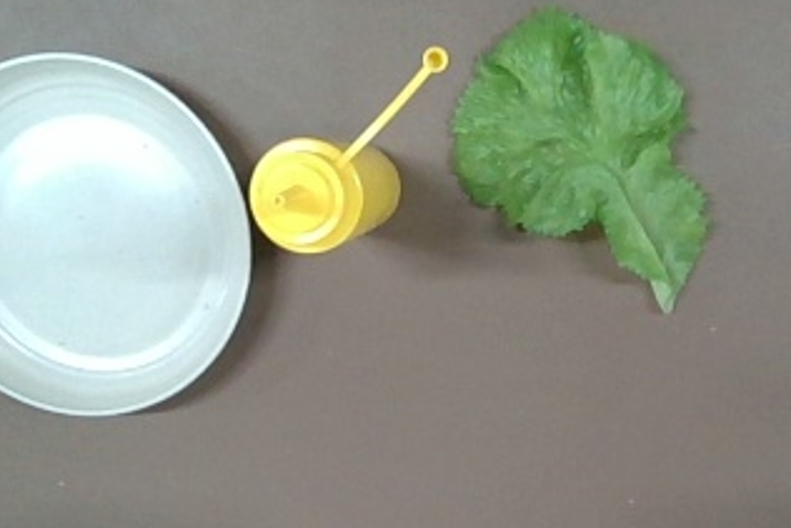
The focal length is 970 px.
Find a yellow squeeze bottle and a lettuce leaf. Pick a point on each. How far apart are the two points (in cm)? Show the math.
Yellow squeeze bottle: at (316, 196), depth ≈ 39.0 cm
Lettuce leaf: at (566, 116), depth ≈ 51.1 cm
Difference across the image ≈ 12.9 cm
Depth difference = 51.1 - 39.0 = 12.1 cm
Distance = sqrt(difference across the image^2 + depth difference^2) = sqrt(12.9^2 + 12.1^2) = 17.7 cm
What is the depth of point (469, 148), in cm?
52.4
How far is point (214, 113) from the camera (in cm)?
53.5
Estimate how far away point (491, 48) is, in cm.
51.7
